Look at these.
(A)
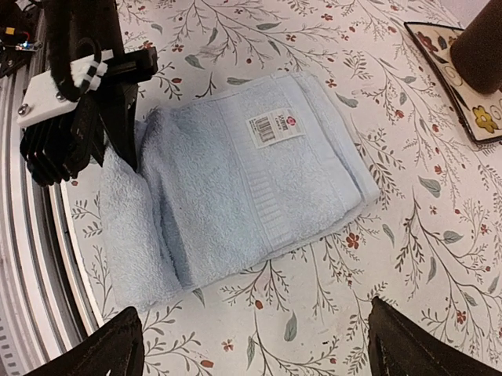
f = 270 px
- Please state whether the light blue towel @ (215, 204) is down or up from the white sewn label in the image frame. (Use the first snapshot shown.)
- down
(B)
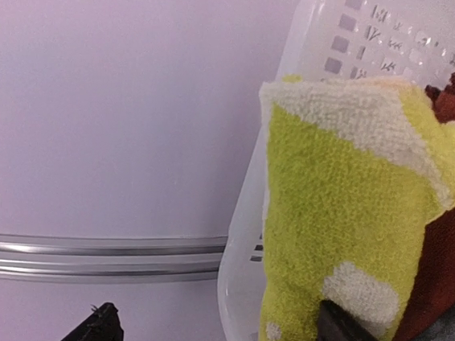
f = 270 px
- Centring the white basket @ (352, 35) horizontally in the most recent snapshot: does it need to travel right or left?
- left
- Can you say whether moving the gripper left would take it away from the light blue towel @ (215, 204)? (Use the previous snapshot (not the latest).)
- nope
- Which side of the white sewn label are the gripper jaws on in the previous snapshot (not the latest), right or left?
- left
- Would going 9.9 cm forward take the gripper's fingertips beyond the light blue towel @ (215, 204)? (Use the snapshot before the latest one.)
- nope
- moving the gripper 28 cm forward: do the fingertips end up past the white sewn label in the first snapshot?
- yep
